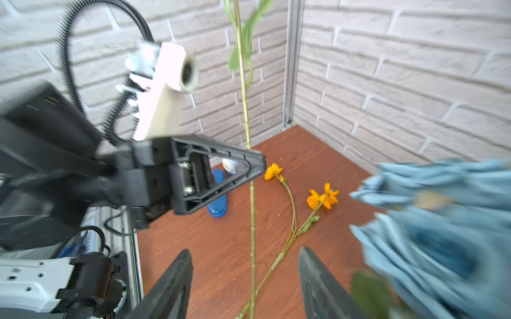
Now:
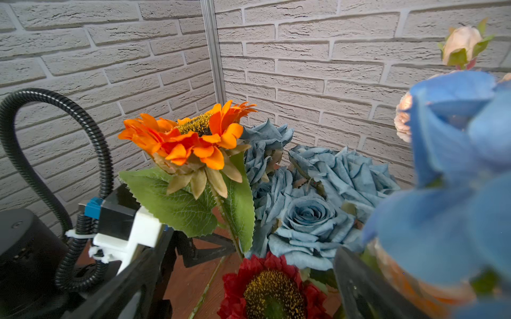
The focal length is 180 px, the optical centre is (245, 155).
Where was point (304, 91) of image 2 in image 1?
[432, 69]
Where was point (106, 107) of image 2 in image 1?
hidden
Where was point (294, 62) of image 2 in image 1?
[431, 20]
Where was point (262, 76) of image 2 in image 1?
[360, 40]
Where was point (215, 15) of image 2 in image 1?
out of view
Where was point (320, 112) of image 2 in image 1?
[450, 106]
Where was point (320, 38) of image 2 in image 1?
out of view
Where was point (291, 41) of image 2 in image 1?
out of view
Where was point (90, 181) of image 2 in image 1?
hidden
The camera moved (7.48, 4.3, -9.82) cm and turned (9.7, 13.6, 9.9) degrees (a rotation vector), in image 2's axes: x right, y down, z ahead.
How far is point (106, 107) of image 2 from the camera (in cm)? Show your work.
Match in image 1: hidden, so can't triangulate
Depth ~ 56.0 cm
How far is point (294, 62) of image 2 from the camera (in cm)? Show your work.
Match in image 1: (431, 20)
Lens distortion: small, but non-square pixels can throw off triangulation
Depth ~ 57.4 cm
